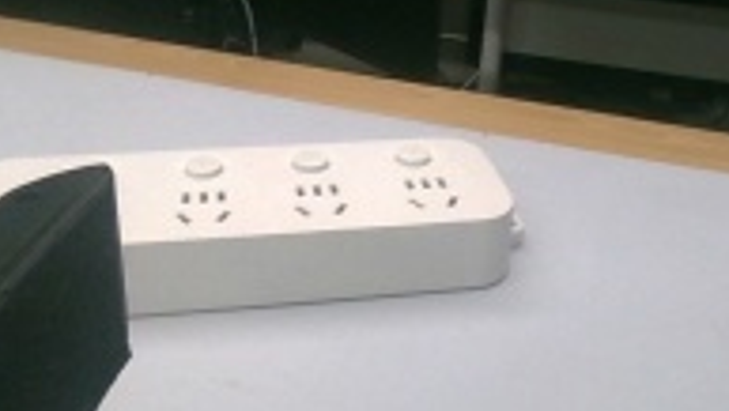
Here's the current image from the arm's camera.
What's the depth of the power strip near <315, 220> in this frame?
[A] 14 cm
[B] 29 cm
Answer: B
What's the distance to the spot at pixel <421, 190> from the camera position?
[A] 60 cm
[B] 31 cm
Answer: B
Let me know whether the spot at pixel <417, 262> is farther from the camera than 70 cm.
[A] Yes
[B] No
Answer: B
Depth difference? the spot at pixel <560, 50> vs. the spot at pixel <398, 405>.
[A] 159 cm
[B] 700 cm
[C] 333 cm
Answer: A
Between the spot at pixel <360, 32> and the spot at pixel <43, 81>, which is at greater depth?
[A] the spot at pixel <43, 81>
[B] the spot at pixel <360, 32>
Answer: B
